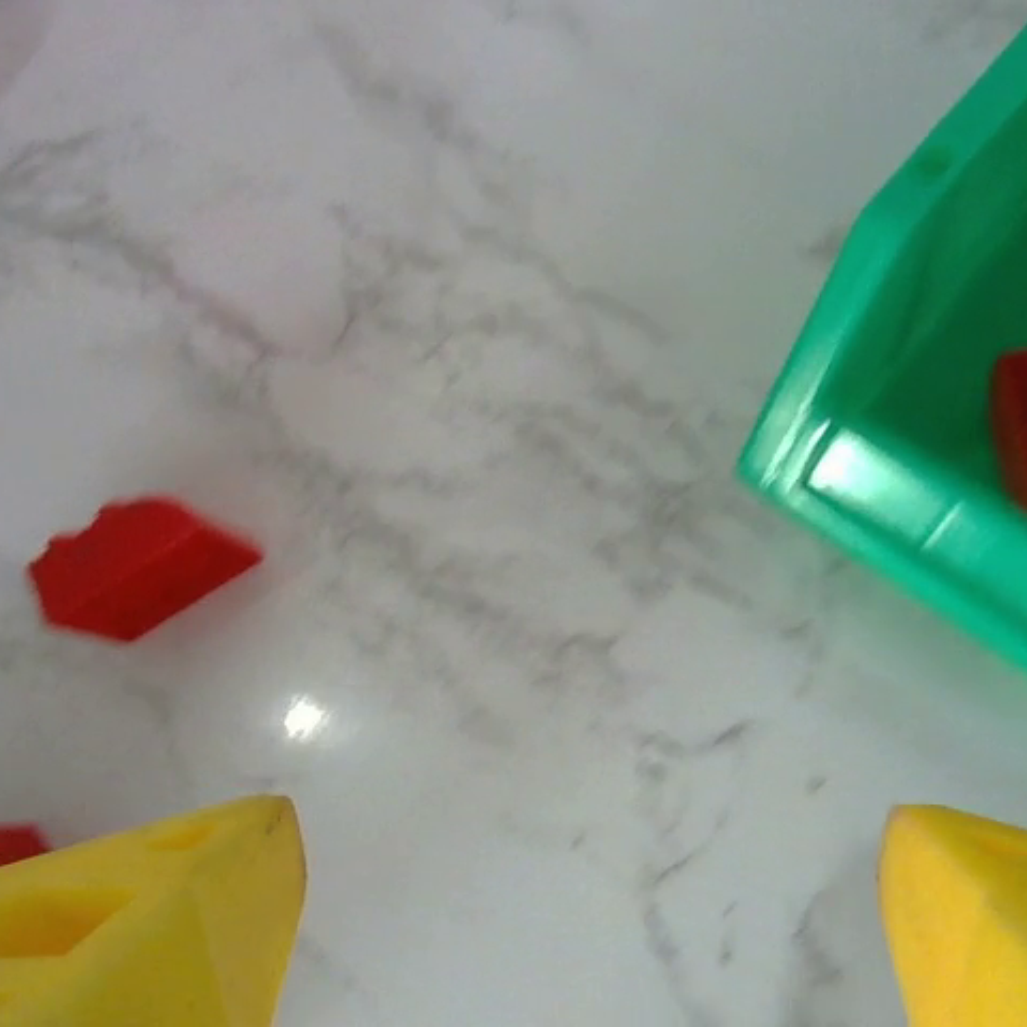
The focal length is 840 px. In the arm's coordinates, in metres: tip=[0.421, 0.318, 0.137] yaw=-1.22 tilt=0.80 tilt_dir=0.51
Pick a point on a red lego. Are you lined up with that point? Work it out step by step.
Red lego: at (112, 578)
Going straight down, the gripper lands at: (673, 837)
Error right in the picture ≈ -0.137 m
Error up in the picture ≈ 0.061 m
Picture right, in the arm's axes = (cos(yaw), sin(yaw)) = (cos(-1.22), sin(-1.22)) = (0.344, -0.939)
Picture up, in the arm's axes = (-sin(yaw), cos(yaw)) = (0.939, 0.344)
Move = error right · picture right + error up · picture up = -0.137 · (0.344, -0.939) + 0.061 · (0.939, 0.344) = (0.010, 0.150) m
Target = tip + move = (0.421, 0.318) + (0.010, 0.150) = (0.431, 0.468) m
Distance to move = √(0.010² + 0.150²) = 0.150 m
Lined up (within 0.02 m)? 0.150 ≥ 0.02, so no
